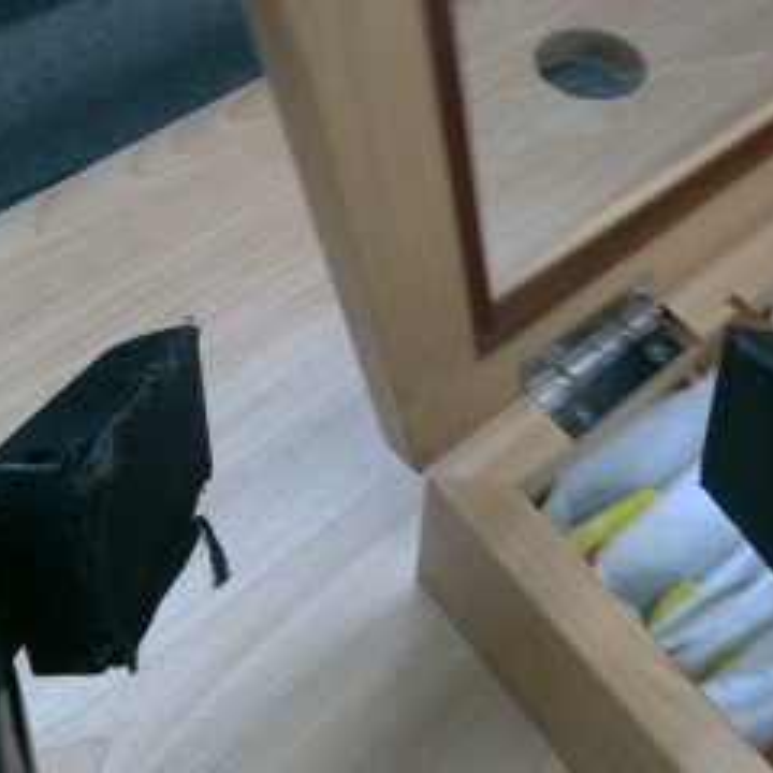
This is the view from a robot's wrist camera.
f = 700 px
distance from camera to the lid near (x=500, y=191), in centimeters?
I'd estimate 26.9 cm.
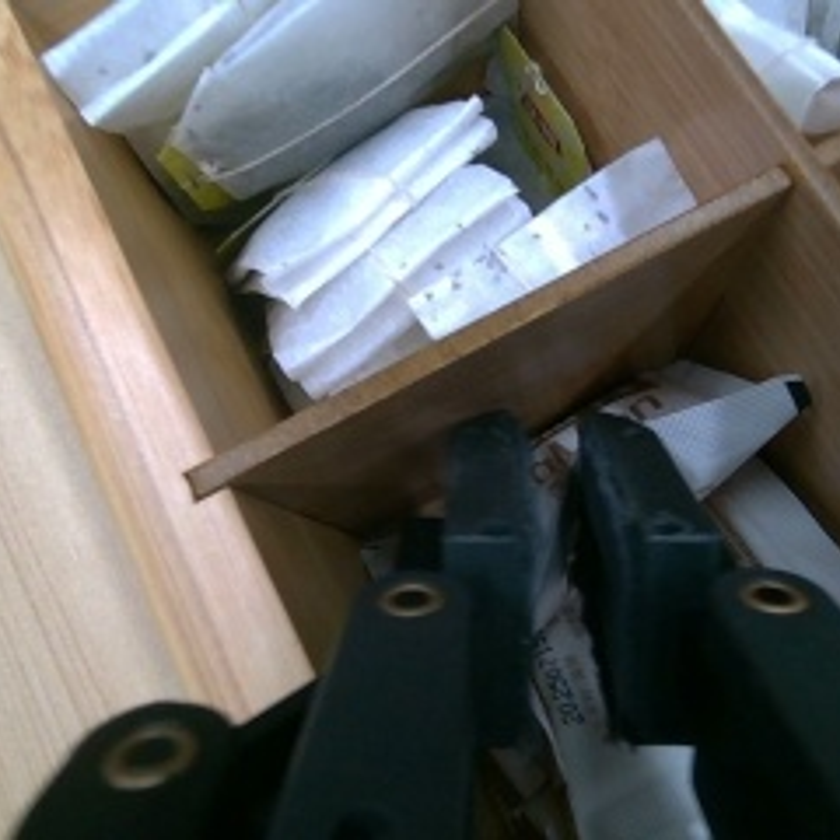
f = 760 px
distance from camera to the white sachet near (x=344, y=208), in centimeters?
I'd estimate 10.5 cm.
